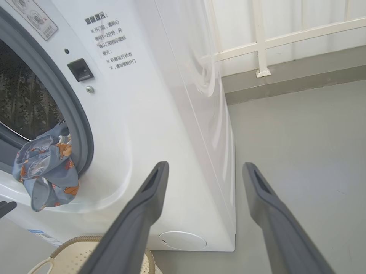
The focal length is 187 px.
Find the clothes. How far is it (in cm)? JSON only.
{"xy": [45, 172], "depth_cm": 25.6}
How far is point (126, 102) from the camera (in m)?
0.18
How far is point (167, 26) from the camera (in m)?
0.17
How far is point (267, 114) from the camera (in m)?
0.69
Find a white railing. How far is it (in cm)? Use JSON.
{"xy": [261, 42], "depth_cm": 70.1}
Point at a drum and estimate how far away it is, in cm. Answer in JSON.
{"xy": [2, 94], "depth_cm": 37.8}
